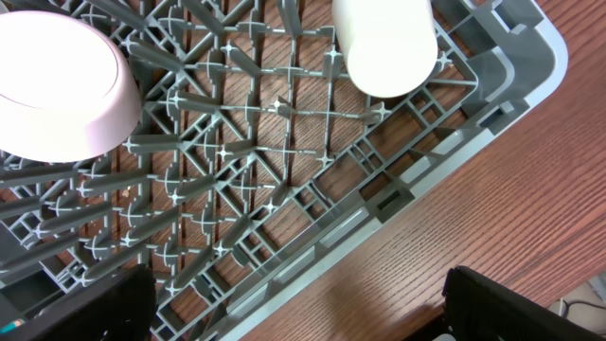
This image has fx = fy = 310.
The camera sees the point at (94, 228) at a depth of 33.4cm.
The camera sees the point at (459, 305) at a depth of 8.7cm.
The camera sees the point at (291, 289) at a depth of 22.7cm.
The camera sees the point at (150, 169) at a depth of 32.3cm.
